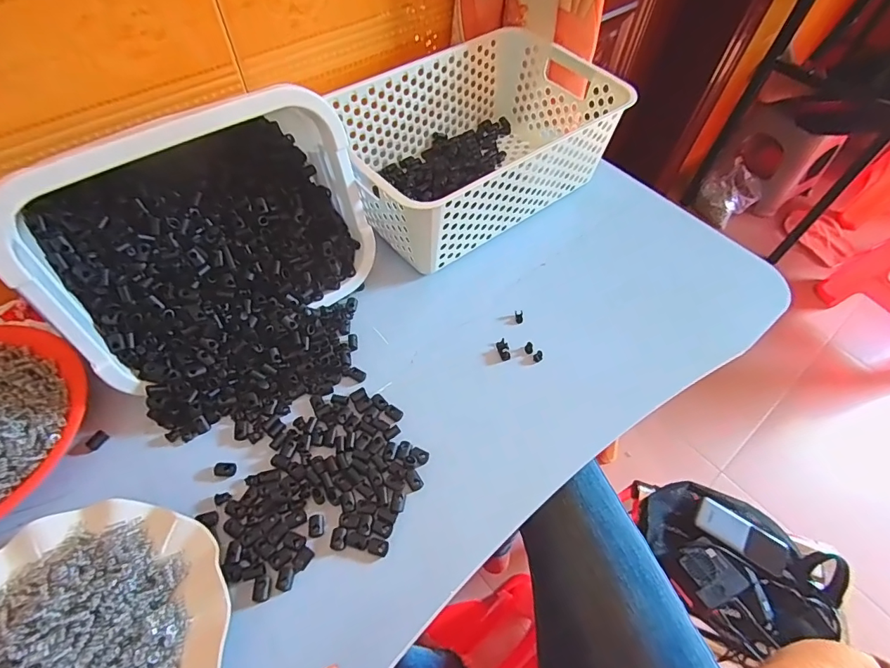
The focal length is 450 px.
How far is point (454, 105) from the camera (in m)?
0.464
